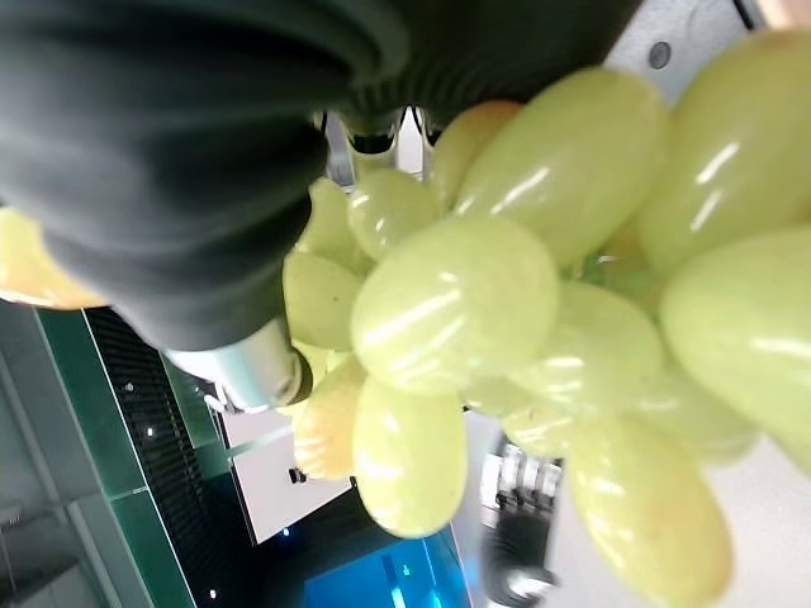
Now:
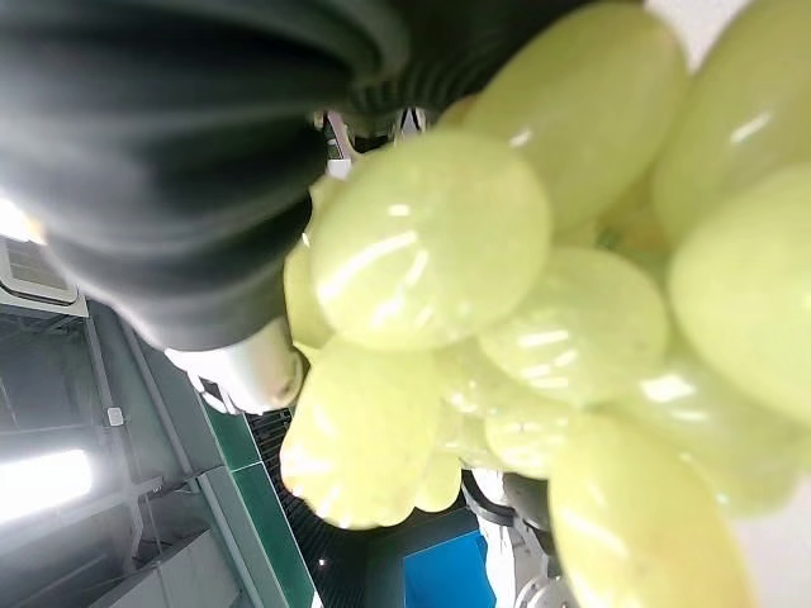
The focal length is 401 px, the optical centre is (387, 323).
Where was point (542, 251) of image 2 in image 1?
moved
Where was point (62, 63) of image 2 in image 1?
on the gripper
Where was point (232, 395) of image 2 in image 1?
on the gripper
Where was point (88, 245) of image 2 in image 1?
on the gripper
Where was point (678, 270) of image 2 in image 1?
moved
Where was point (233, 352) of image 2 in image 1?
on the gripper
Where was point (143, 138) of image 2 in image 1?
on the gripper
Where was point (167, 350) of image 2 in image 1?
on the gripper
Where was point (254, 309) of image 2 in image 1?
on the gripper
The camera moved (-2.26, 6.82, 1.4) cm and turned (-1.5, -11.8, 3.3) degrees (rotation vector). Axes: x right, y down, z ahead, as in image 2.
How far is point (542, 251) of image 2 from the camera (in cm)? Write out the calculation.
Match in image 1: it moved, so can't triangulate
Estimated depth ≈ 5.5 cm
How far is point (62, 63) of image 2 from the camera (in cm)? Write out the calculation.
Match in image 1: it moves with the camera, so can't triangulate
Estimated depth ≈ 3.8 cm
